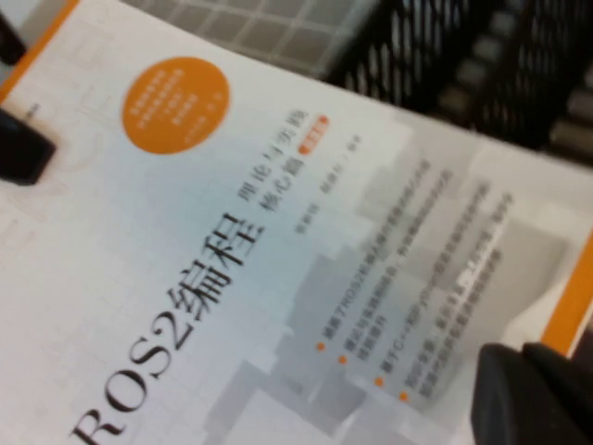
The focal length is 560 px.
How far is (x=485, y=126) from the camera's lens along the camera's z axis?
31.4 cm

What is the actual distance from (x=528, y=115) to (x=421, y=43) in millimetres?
85

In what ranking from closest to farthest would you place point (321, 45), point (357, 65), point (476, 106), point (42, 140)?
point (42, 140), point (476, 106), point (357, 65), point (321, 45)

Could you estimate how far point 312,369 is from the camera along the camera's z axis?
0.192m

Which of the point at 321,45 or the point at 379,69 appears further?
the point at 321,45

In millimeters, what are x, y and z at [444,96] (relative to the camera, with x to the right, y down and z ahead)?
(106, -98, 403)

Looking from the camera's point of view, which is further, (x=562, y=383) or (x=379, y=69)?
(x=379, y=69)

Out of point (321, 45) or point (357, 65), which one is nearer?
point (357, 65)

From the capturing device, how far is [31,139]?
24.5 cm

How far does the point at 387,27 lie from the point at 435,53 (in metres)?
0.064

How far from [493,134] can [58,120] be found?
0.233 m

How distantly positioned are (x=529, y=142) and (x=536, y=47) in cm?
6.4

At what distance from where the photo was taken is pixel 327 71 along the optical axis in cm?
32.5

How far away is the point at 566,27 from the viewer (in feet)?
1.152

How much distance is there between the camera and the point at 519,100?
338 mm

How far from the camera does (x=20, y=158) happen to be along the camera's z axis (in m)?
0.242

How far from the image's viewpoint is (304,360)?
194mm

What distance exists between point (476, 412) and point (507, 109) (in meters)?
0.253

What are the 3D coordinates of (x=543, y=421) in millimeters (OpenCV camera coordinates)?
(37, 28, 85)

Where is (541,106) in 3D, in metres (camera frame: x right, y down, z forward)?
(0.160, -0.083, 0.367)

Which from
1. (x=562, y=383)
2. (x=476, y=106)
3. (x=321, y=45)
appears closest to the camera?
(x=562, y=383)

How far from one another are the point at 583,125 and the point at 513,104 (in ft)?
0.193

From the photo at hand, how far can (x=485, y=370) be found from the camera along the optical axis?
4.38 inches
